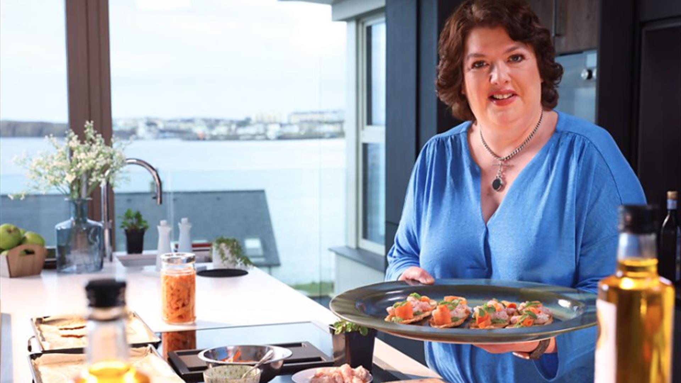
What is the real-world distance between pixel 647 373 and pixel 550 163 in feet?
4.22

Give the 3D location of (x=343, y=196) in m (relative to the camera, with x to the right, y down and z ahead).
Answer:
(0.02, 0.04, 5.87)

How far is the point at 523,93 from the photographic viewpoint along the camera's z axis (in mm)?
1973

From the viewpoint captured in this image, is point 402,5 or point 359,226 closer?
point 402,5

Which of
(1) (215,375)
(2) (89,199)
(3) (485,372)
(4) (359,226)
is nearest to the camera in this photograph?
(1) (215,375)

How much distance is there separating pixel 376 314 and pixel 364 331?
13 cm

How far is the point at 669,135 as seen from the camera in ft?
11.6

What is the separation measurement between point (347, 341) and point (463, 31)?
34.3 inches

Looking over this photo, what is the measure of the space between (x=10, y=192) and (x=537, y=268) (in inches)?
122

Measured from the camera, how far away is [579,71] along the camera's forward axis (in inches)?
146

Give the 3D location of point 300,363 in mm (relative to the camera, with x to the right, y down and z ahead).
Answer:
(-84, 361, 1704)

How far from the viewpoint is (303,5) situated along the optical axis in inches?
212

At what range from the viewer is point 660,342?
691 millimetres

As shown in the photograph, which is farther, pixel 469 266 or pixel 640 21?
pixel 640 21

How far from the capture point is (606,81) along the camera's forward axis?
355 cm

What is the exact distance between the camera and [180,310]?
2201 millimetres

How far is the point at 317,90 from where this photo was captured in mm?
5488

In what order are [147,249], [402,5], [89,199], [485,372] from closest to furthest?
[485,372], [89,199], [402,5], [147,249]

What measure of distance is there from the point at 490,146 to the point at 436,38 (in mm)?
1961

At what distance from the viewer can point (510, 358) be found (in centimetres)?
193

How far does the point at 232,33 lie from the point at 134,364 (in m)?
3.76

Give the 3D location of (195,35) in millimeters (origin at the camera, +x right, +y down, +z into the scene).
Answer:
(-897, -970, 5043)

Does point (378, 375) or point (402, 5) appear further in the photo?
point (402, 5)
